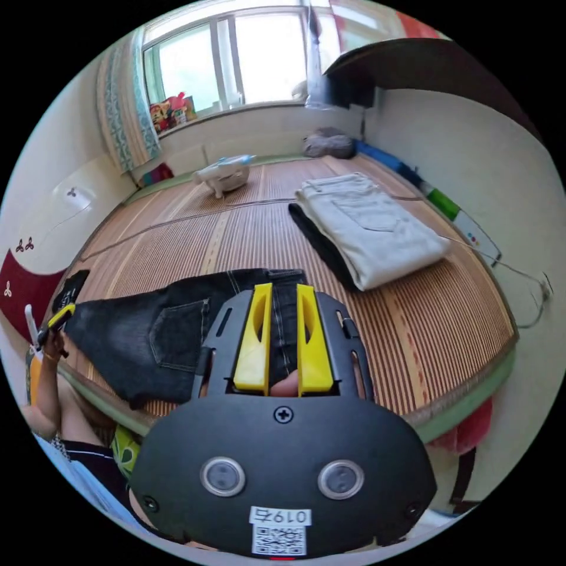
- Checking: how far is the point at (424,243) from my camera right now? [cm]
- 43.3 cm
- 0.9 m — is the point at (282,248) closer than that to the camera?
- Yes
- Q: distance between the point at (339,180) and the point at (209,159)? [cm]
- 191.9 cm
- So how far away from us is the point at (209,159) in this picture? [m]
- 1.595 m
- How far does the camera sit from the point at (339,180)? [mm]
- 624 mm
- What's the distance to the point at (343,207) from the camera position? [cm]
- 52.1 cm
